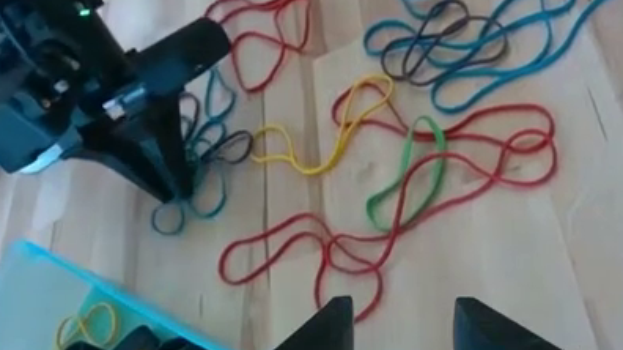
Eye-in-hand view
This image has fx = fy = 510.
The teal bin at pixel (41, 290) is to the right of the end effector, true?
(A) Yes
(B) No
(B)
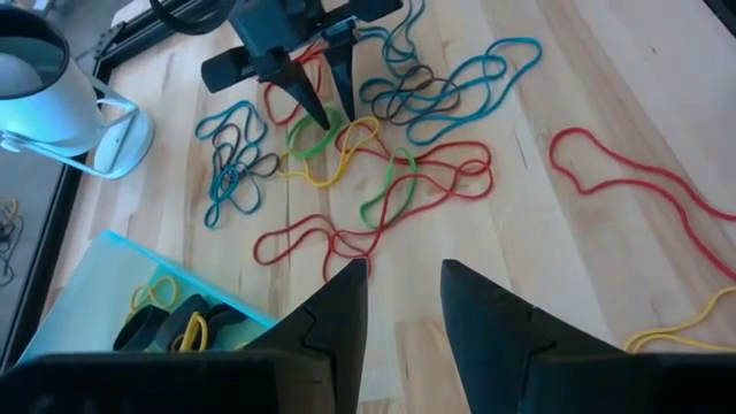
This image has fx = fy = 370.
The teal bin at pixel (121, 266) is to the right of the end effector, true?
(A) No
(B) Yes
(A)
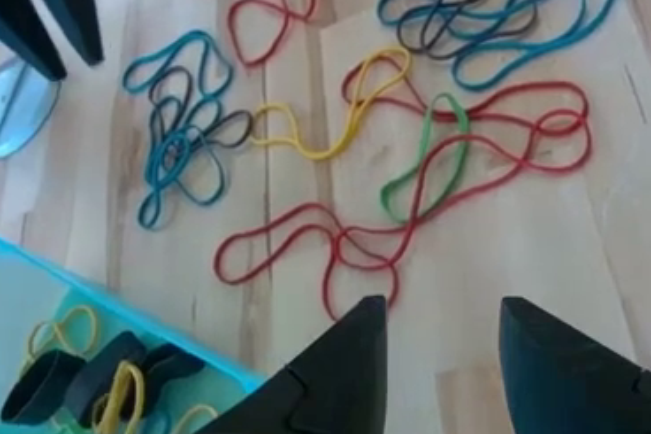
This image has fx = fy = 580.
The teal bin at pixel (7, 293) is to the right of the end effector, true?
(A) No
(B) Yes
(A)
